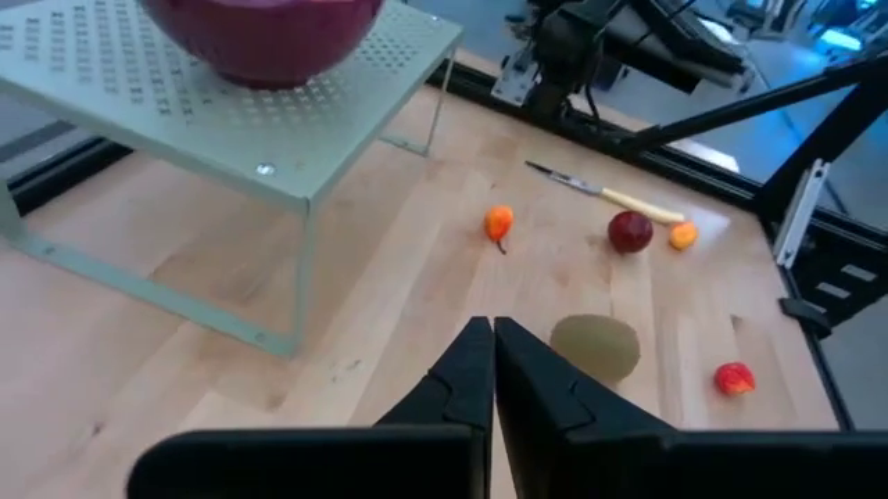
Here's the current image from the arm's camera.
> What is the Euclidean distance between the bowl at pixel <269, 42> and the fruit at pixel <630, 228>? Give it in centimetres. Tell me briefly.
40.6 centimetres
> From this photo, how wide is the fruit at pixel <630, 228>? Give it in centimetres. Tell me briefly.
Maybe 4.7 centimetres.
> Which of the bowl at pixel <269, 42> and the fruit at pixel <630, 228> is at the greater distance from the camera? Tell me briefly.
The fruit, I'd say.
